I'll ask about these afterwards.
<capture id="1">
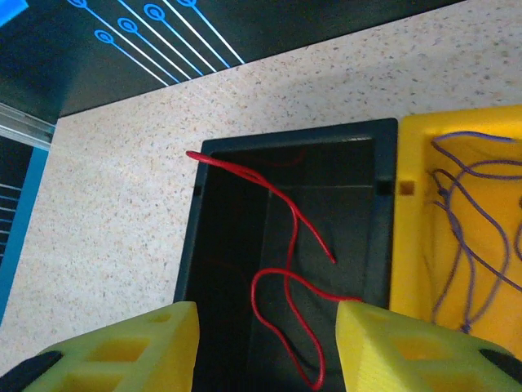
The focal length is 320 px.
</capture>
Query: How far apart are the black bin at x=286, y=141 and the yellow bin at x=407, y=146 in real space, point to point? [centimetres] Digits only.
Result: 6.4
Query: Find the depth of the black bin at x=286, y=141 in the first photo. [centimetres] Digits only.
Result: 17.7
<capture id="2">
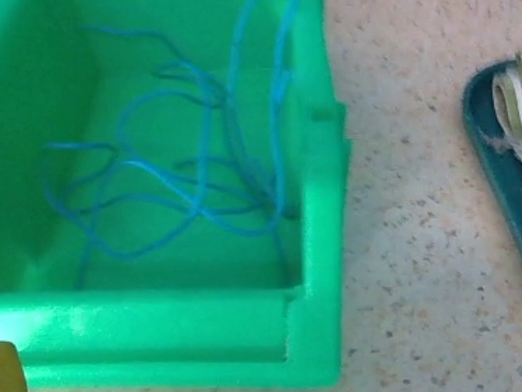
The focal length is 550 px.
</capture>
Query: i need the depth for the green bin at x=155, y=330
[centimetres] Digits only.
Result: 15.7
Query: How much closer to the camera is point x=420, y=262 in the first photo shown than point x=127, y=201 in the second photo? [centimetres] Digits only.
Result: 10.4
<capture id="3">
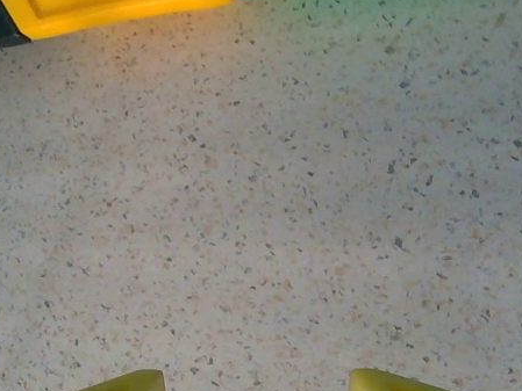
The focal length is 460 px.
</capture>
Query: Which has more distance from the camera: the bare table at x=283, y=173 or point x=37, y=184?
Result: point x=37, y=184
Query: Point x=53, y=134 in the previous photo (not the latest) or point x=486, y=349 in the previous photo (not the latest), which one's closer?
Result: point x=486, y=349 in the previous photo (not the latest)
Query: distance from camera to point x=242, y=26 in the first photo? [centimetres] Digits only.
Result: 27.6
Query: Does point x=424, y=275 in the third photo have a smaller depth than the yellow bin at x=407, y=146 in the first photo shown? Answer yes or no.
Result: No
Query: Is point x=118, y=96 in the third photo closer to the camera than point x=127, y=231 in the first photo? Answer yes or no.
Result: Yes
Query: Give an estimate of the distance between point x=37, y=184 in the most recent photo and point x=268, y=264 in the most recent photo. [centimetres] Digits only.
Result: 15.0
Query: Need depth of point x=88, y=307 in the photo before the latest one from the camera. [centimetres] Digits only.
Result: 15.6
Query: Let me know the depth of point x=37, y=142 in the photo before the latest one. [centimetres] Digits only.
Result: 21.3
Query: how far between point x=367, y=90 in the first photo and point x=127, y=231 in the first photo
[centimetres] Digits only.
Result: 28.1
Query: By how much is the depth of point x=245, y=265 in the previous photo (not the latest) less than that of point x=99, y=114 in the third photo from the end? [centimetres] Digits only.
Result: 23.5
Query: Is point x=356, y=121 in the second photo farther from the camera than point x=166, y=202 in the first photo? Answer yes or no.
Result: No
